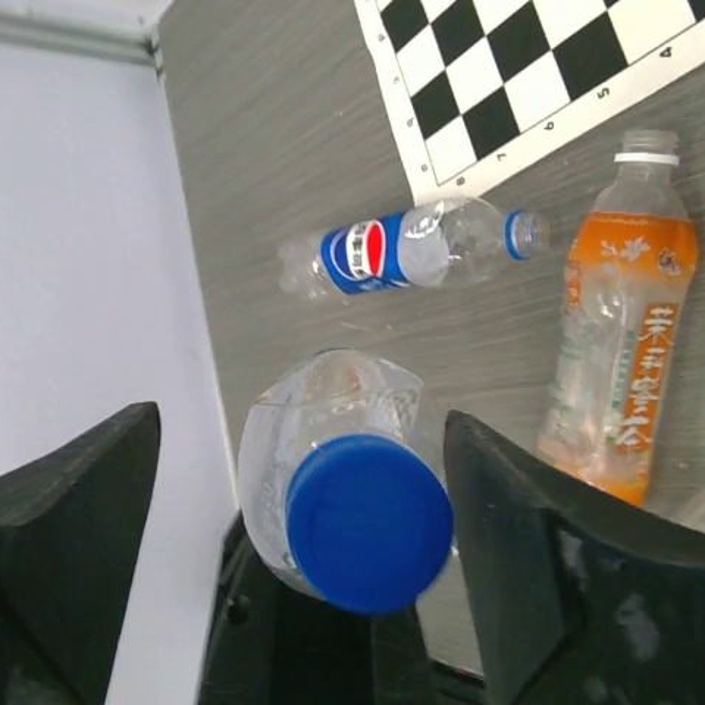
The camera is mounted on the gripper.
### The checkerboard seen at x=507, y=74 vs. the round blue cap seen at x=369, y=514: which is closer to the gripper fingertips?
the round blue cap

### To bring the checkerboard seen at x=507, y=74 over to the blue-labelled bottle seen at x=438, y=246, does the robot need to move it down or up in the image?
down

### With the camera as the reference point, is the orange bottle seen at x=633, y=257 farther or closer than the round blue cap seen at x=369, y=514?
farther

